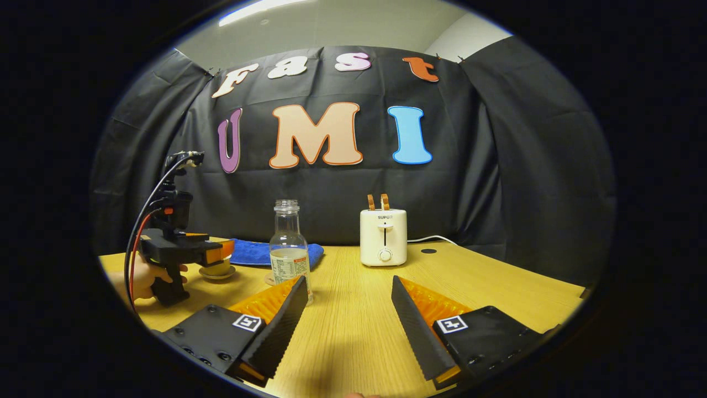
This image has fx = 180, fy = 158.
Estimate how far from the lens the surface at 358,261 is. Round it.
51 cm
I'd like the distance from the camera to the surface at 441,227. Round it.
66 cm
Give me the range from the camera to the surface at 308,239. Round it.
71 cm
